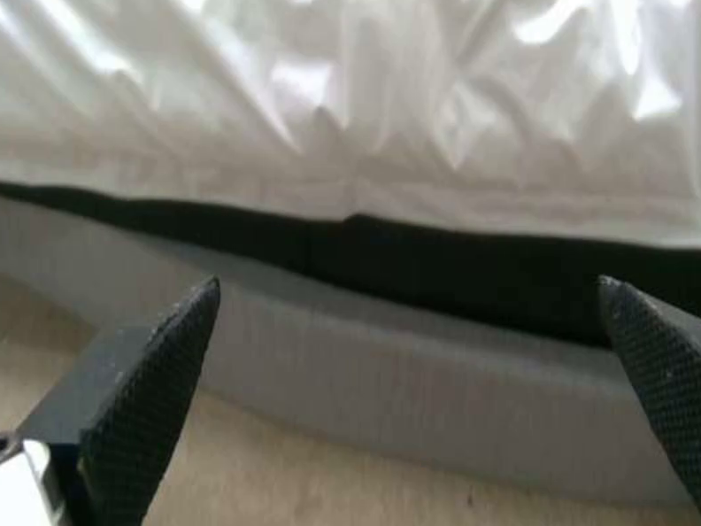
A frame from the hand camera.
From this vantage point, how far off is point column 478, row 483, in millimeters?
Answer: Depth: 543 mm.
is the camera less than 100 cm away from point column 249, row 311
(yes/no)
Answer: yes
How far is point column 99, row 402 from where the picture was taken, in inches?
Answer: Close to 3.0 in.
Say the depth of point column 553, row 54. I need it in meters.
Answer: About 0.323 m from the camera.
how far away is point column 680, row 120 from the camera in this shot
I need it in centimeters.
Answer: Approximately 31.9 cm.
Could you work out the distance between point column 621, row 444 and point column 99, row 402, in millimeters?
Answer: Best guess: 582 mm.
